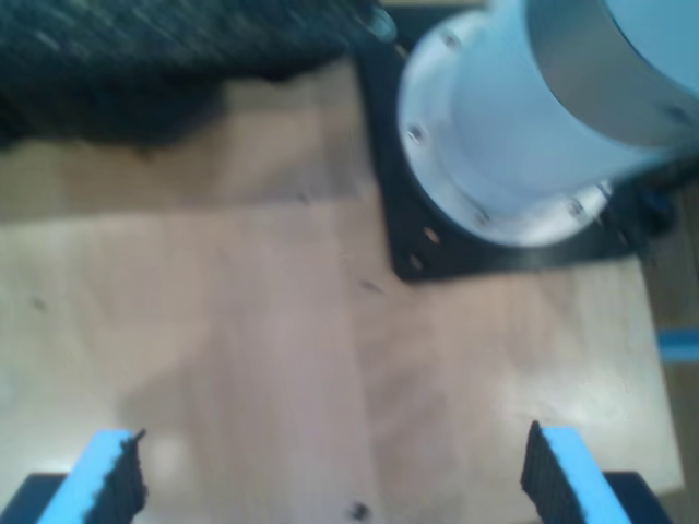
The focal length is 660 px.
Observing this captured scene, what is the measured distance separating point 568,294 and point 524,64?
157mm

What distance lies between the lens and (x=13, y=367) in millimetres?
294

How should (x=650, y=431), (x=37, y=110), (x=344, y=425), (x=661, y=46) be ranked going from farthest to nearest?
(x=650, y=431) → (x=344, y=425) → (x=37, y=110) → (x=661, y=46)

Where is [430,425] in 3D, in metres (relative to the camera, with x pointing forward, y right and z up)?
(0.334, 0.040, -0.079)

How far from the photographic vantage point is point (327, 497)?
31.8 cm

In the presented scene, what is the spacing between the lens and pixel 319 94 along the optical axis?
34.2 centimetres

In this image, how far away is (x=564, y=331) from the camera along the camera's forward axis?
0.36 metres

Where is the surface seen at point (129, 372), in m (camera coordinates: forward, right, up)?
(0.304, -0.101, -0.048)

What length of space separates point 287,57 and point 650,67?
12.0 cm

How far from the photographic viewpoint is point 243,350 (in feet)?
1.04

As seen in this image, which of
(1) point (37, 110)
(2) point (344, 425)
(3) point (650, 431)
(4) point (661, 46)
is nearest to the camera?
(4) point (661, 46)

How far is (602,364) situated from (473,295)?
0.266 ft

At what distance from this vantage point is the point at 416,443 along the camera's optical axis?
331 millimetres

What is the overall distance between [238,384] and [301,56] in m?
0.15

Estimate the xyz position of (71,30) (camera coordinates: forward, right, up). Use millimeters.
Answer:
(220, -91, 77)

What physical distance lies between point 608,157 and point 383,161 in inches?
5.10

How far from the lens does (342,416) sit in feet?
1.06

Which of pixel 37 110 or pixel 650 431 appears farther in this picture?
pixel 650 431

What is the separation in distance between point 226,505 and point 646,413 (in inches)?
8.86

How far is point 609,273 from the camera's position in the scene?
368 millimetres

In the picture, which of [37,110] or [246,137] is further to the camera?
[246,137]

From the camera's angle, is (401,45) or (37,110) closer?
(37,110)

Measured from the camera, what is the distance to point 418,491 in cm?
32.8
